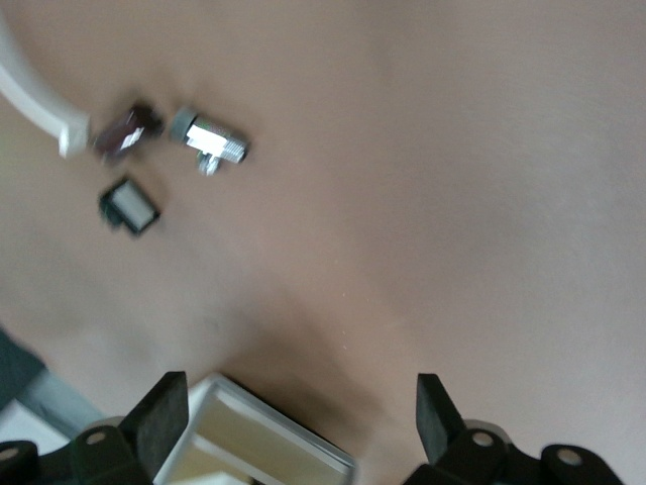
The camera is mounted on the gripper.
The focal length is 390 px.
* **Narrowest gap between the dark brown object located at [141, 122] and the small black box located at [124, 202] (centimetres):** 4.0
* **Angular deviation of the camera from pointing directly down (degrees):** 42
